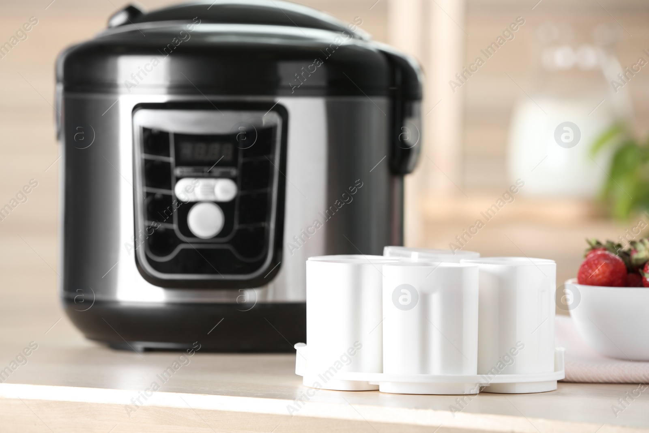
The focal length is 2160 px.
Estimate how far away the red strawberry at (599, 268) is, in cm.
157.7
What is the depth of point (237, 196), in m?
1.66
